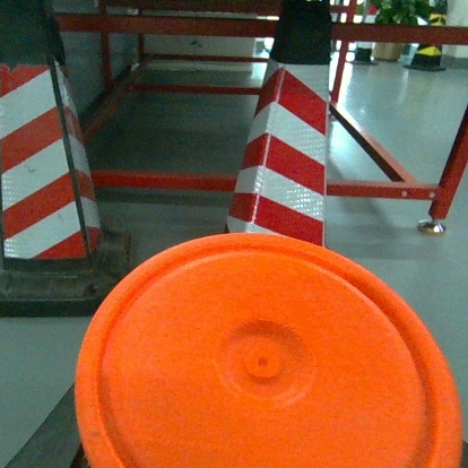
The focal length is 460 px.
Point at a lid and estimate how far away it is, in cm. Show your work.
Position in the image: (259, 381)
Edges: (77, 375), (450, 375)
Size in pixels = 450 − 77 = 373 px
Physical size ≈ 5.2 cm
Distance = focal length × physical size / size in pixels = 460 × 5.2 / 373 = 6.4 cm
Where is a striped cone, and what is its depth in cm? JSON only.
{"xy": [278, 198], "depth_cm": 98.7}
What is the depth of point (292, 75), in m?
0.89
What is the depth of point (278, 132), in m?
0.93
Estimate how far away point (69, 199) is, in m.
0.96
